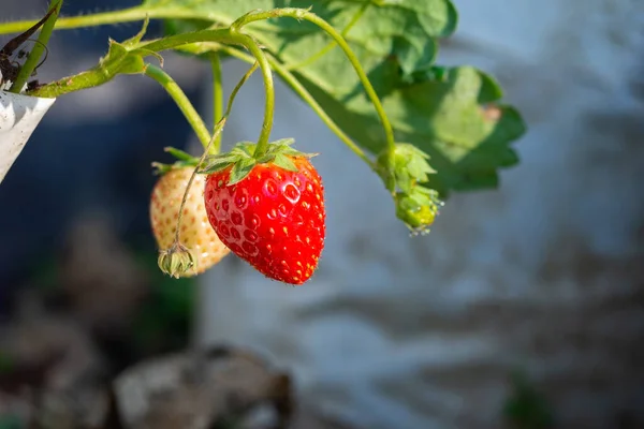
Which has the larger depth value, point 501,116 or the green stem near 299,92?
Point 501,116

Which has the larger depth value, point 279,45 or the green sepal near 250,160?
Point 279,45

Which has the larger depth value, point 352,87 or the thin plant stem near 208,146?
Point 352,87

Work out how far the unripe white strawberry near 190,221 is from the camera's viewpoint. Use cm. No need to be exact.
Around 37 centimetres

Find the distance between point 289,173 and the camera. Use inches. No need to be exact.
Around 13 inches

